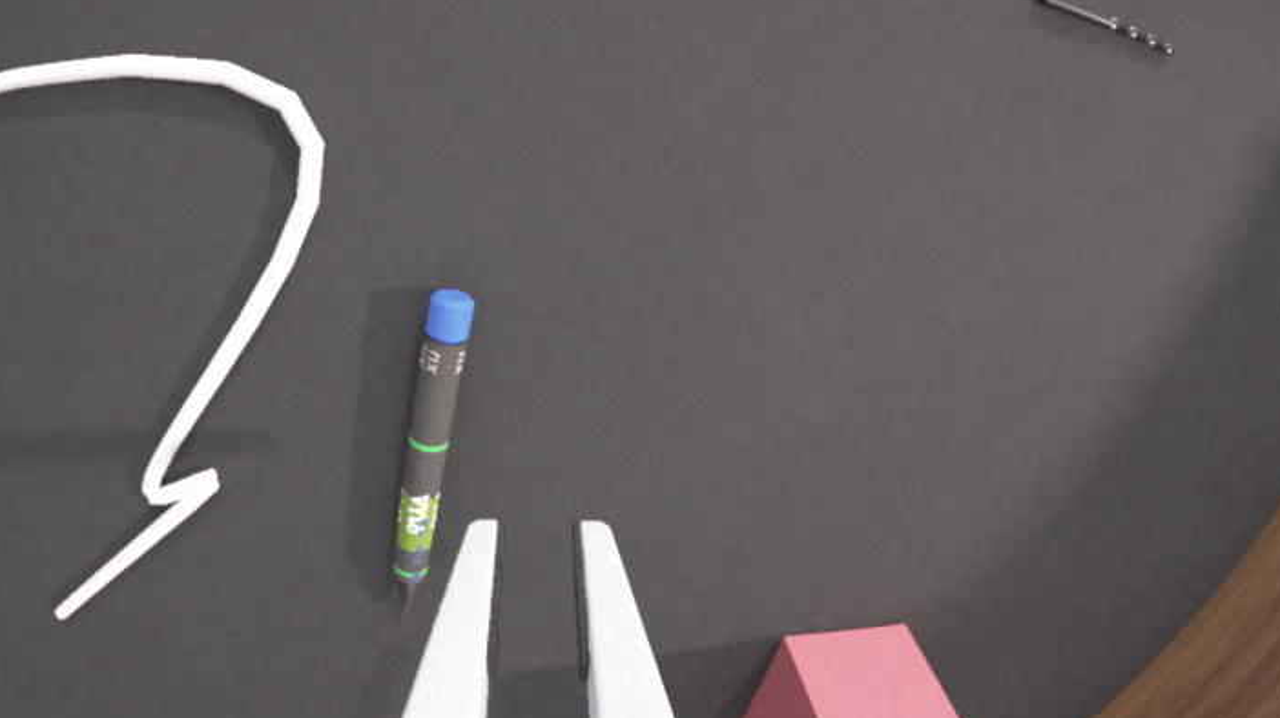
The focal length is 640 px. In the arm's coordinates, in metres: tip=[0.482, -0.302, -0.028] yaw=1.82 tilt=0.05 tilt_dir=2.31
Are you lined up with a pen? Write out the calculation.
Pen: at (429, 436)
Spot straight below the gripper: (533, 428)
Gap right in the picture ≈ -0.021 m
Gap up in the picture ≈ 0.003 m
Picture right, in the arm's axes = (cos(yaw), sin(yaw)) = (cos(1.82), sin(1.82)) = (-0.247, 0.969)
Picture up, in the arm's axes = (-sin(yaw), cos(yaw)) = (-0.969, -0.247)
Move = gap right * picture right + gap up * picture up = -0.021 * (-0.247, 0.969) + 0.003 * (-0.969, -0.247) = (0.002, -0.021) m
Target = tip + move = (0.482, -0.302) + (0.002, -0.021) = (0.484, -0.323) m
Distance to move = sqrt(0.002^2 + (-0.021)^2) = 0.021 m
Lined up (within 0.02 m)? 0.021 >= 0.02, so no
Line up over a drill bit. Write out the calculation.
Drill bit: at (1100, 20)
Spot straight below the gripper: (533, 428)
Gap right in the picture ≈ 0.128 m
Gap up in the picture ≈ 0.105 m
Picture right, in the arm's axes = (cos(yaw), sin(yaw)) = (cos(1.82), sin(1.82)) = (-0.247, 0.969)
Picture up, in the arm's axes = (-sin(yaw), cos(yaw)) = (-0.969, -0.247)
Move = gap right * picture right + gap up * picture up = 0.128 * (-0.247, 0.969) + 0.105 * (-0.969, -0.247) = (-0.133, 0.098) m
Target = tip + move = (0.482, -0.302) + (-0.133, 0.098) = (0.349, -0.204) m
Distance to move = sqrt((-0.133)^2 + 0.098^2) = 0.165 m
Lined up already (within 0.02 m)? 0.165 >= 0.02, so no
